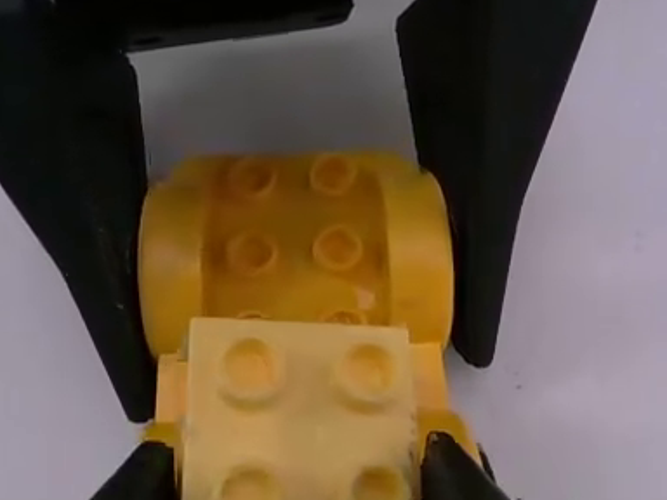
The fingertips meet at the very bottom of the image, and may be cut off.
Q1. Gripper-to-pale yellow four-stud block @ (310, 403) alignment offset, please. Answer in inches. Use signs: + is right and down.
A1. (+0.1, -0.4)

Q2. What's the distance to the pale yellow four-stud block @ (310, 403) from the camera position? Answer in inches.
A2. 3.6

